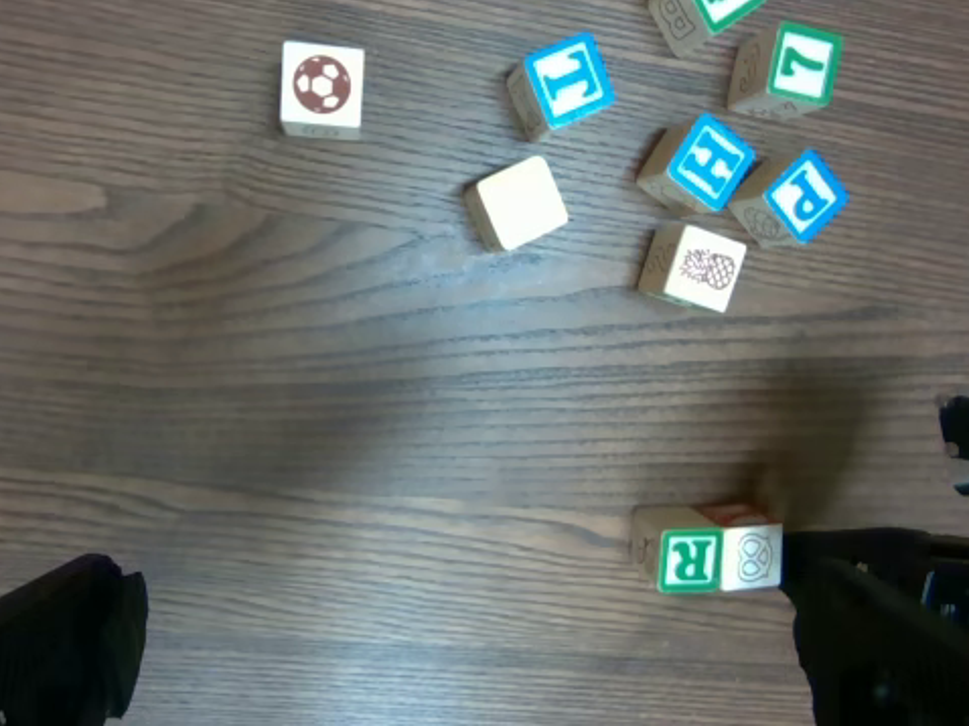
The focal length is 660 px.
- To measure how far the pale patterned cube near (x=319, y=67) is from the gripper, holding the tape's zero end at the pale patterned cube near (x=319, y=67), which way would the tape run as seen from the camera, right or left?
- Right.
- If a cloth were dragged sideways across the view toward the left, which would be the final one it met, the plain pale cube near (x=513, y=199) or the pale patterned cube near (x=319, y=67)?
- The pale patterned cube.
